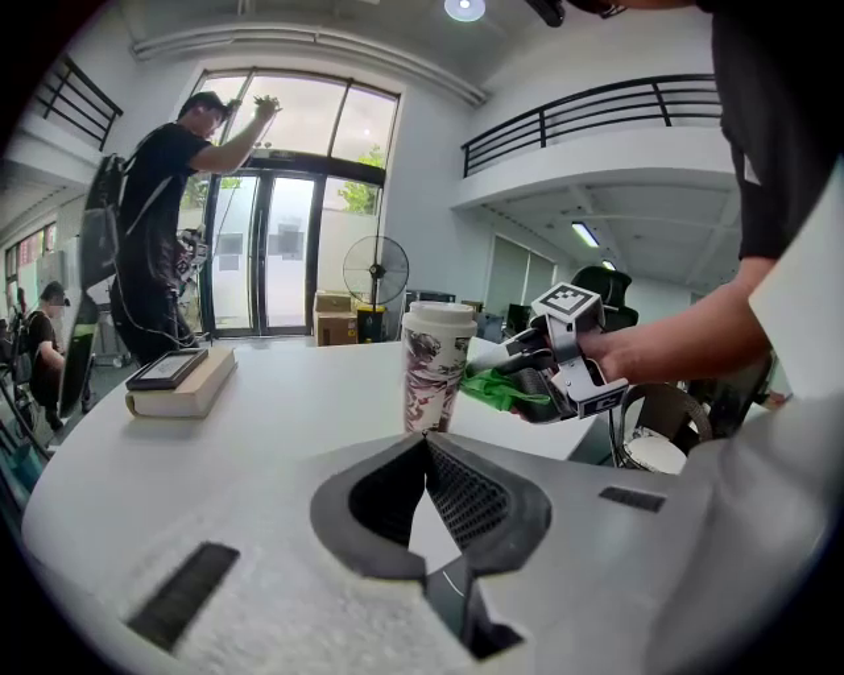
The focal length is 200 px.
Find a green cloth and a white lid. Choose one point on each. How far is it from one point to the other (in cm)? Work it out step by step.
Green cloth: pixel (499, 389), depth ≈ 22.4 cm
White lid: pixel (439, 313), depth ≈ 20.4 cm
Gap in the image plane ≈ 11.4 cm
Depth gap = 22.4 − 20.4 = 2.0 cm
Total distance = √(gap in the image plane² + depth gap²) = √(11.4² + 2.0²) = 11.6 cm
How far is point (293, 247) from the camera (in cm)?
243.8
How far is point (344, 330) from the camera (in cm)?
232.3
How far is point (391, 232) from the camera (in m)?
2.835
